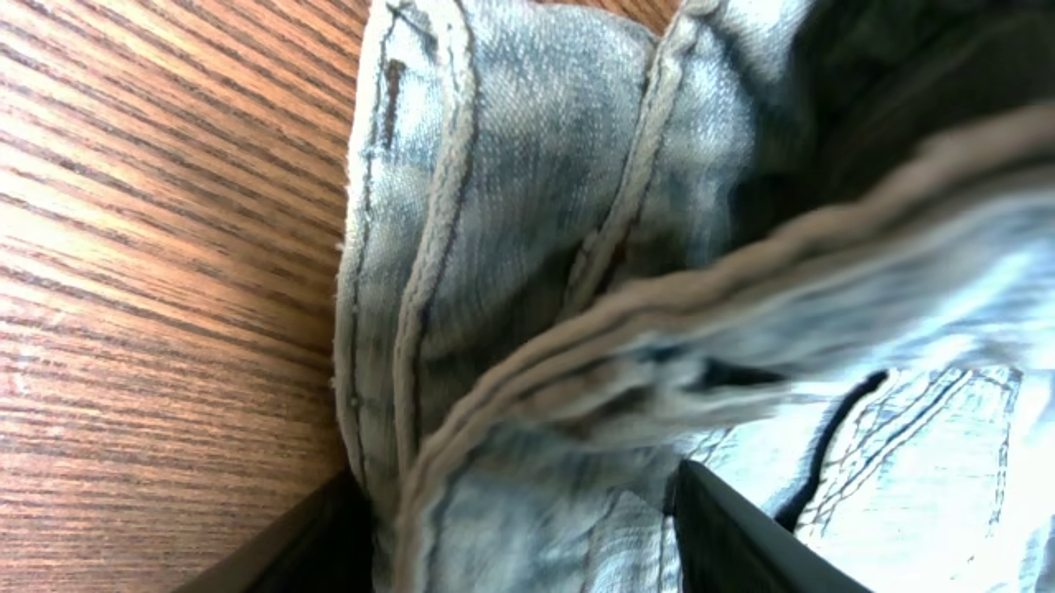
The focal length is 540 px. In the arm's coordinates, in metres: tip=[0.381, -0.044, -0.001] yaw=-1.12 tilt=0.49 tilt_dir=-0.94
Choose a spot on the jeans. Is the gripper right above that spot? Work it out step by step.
Jeans: at (701, 221)
Where the gripper would land: (523, 486)
Error right in the image ≈ 0.031 m
Error up in the image ≈ 0.046 m
Image right, in the arm's axes = (cos(yaw), sin(yaw)) = (cos(-1.12), sin(-1.12)) = (0.436, -0.900)
Image up, in the arm's axes = (-sin(yaw), cos(yaw)) = (0.900, 0.436)
Move = error right × image right + error up × image up = 0.031 × (0.436, -0.900) + 0.046 × (0.900, 0.436) = (0.055, -0.008) m
New position = tip + move = (0.381, -0.044) + (0.055, -0.008) = (0.436, -0.052) m
Length of the move = √(0.055² + (-0.008)²) = 0.056 m
Lined up (within 0.02 m)? 0.056 ≥ 0.02, so no
